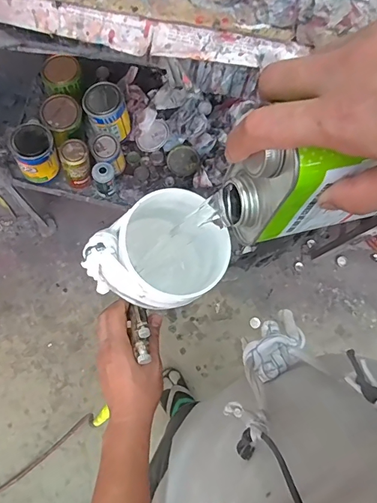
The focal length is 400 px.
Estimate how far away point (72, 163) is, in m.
1.001
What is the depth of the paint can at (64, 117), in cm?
105.5
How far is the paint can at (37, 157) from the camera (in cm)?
104.3
